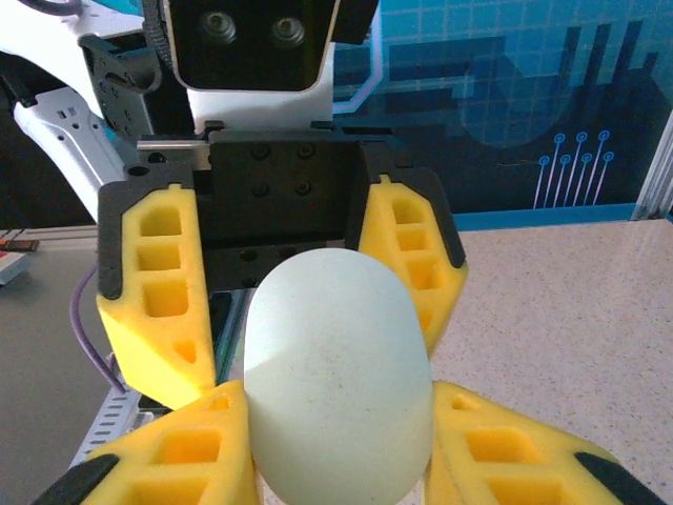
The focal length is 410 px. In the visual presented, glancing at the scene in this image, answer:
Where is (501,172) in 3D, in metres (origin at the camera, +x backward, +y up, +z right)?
(-0.746, 0.154, 0.297)

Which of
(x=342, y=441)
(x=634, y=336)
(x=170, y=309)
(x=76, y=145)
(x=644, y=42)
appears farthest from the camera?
(x=644, y=42)

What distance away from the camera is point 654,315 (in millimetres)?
534

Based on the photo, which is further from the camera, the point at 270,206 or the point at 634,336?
the point at 634,336

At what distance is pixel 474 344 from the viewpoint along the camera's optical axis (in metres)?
0.519

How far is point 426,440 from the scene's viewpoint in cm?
8.1

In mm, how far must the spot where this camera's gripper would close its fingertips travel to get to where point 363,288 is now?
28

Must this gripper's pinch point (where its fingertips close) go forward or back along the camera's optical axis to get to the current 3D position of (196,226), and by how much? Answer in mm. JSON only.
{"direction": "forward", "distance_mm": 24}

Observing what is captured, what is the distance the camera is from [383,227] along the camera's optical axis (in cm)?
12.8

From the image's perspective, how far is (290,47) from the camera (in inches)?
4.42

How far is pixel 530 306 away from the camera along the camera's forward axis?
22.23 inches

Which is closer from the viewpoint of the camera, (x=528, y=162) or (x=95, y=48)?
(x=95, y=48)

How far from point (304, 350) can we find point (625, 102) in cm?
80.3

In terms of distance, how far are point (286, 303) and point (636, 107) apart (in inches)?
32.00

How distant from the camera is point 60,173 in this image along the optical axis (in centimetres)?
78.3

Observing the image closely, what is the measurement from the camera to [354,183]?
154 mm

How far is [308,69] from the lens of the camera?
121mm

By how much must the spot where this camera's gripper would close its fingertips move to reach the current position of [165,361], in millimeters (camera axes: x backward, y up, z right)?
(-4, 10, -42)

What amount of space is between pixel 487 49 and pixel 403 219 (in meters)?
0.614

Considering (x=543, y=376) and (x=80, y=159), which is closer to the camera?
(x=80, y=159)

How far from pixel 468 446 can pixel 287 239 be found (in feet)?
0.367

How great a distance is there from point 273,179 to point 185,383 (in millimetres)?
78

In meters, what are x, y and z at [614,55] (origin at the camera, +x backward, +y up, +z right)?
(-0.628, 0.311, 0.427)

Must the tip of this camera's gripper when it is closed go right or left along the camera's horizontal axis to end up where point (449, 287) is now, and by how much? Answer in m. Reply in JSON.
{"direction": "right", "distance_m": 0.032}

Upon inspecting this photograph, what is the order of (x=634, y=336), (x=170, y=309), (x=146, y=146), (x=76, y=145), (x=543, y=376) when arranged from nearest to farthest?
(x=170, y=309) → (x=146, y=146) → (x=76, y=145) → (x=543, y=376) → (x=634, y=336)

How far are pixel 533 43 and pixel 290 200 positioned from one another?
2.105 ft

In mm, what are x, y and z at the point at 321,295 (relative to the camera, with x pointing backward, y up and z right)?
(-94, -9, -4)
